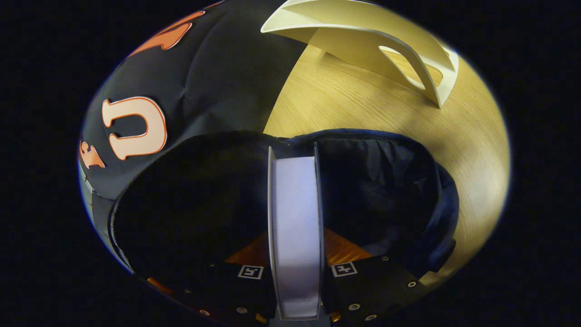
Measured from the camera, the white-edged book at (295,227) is 100 millimetres away.
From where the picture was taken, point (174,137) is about 374 millimetres away.
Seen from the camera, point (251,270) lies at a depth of 65 millimetres.
